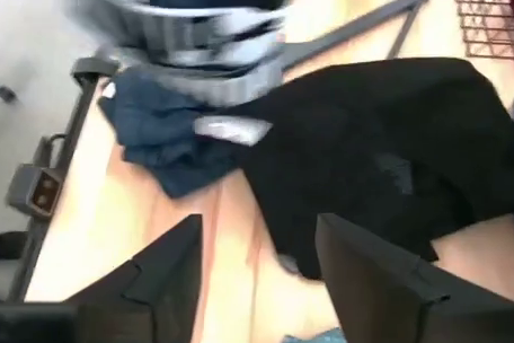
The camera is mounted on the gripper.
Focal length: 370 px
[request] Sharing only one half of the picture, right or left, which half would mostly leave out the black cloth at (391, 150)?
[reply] Left.
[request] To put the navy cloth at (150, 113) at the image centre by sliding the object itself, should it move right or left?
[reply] Right.
